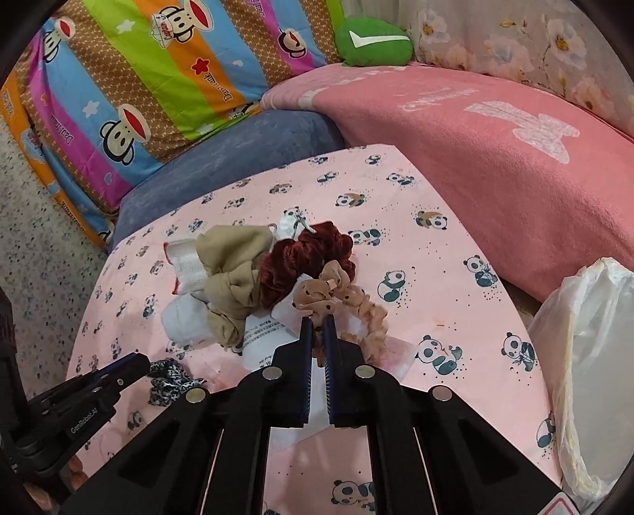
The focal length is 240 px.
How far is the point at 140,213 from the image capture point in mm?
495

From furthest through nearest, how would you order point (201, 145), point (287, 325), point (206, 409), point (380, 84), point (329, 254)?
point (201, 145), point (380, 84), point (329, 254), point (287, 325), point (206, 409)

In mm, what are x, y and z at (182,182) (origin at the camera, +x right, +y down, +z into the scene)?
(-345, -213, 528)

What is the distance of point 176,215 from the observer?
41.0 centimetres

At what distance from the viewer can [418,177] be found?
290mm

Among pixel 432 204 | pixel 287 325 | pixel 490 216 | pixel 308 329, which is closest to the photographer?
pixel 308 329

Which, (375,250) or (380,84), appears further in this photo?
(380,84)

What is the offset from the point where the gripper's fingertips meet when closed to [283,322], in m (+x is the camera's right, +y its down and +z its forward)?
(-0.025, 0.000, 0.030)

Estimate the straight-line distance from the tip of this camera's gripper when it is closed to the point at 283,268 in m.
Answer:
0.060

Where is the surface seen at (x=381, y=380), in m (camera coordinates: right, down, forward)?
(0.021, 0.038, 0.075)

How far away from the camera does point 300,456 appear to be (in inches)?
5.26

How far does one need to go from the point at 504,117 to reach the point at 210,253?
0.498m

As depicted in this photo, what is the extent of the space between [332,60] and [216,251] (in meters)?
1.149

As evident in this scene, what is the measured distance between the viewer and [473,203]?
34.1cm

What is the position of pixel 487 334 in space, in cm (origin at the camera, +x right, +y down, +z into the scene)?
(12.9, 5.1, 15.0)

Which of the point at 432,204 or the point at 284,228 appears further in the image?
the point at 432,204

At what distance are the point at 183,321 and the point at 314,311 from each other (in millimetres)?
140

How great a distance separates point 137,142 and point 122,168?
4.10 inches

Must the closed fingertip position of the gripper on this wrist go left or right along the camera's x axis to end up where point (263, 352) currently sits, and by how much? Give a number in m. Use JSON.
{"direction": "left", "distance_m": 0.043}

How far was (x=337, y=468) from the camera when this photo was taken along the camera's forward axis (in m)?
0.123

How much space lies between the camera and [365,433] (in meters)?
0.135

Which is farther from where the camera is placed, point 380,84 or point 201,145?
point 201,145

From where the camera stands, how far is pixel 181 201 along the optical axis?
50.7cm

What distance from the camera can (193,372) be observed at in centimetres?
19.5

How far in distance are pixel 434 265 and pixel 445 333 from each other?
6.5 cm

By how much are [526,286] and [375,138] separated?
42.0cm

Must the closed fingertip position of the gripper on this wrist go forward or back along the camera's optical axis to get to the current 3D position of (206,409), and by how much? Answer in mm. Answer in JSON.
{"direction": "back", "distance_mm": 69}
